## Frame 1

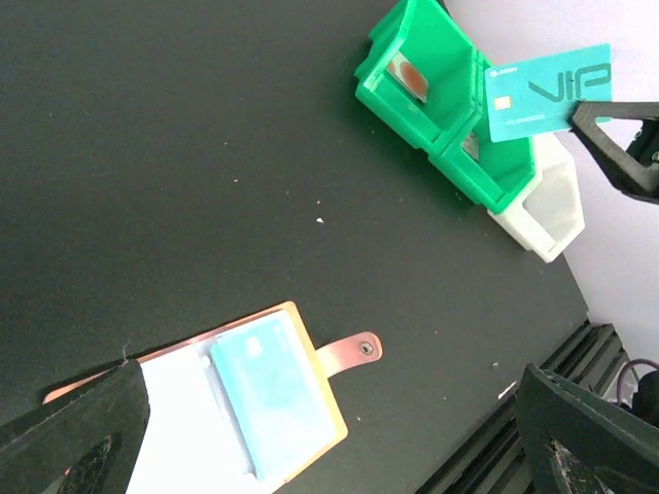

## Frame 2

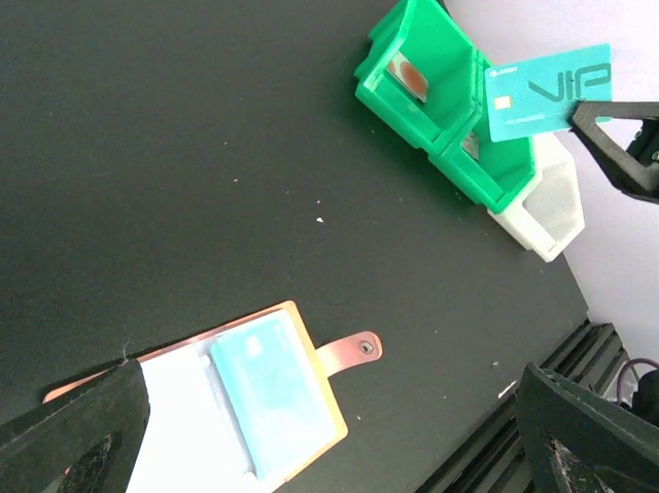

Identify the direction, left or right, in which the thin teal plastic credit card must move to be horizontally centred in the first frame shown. Left.
